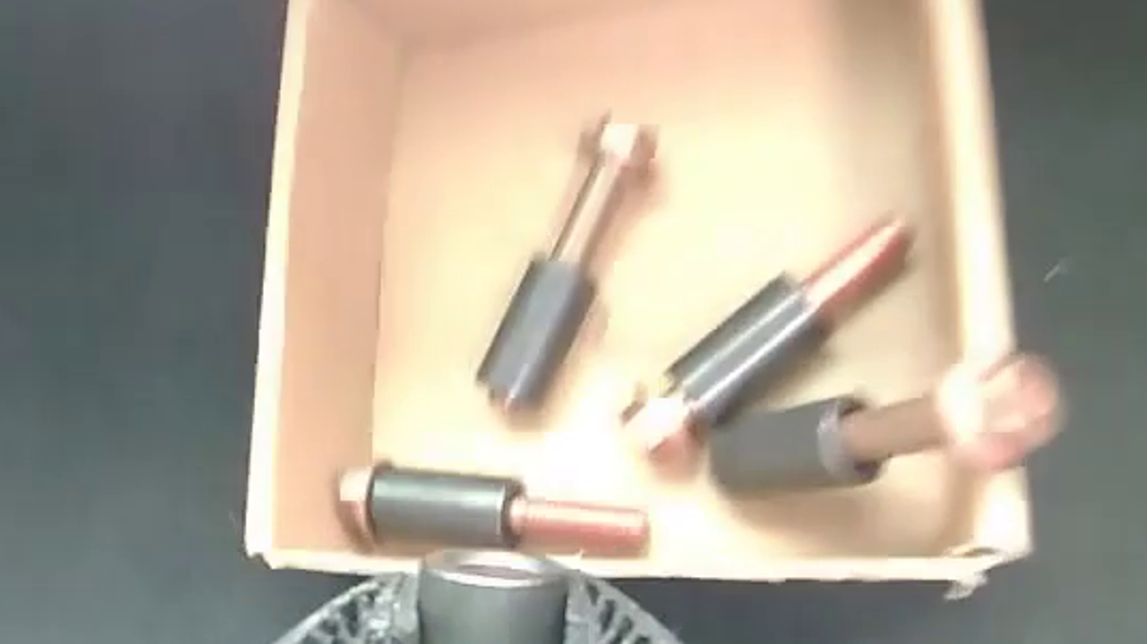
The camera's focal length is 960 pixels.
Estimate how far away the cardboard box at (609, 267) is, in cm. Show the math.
Actual span ≈ 15.4 cm
Endpoints: (268, 267), (1004, 267)
Span in the image = 1004 - 268 = 736 px
Distance from the camera = focal length · actual span / span in the image = 960 · 15.4 / 736 = 20.1 cm
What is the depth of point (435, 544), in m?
0.23
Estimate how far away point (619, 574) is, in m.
0.21
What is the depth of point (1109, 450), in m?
0.19
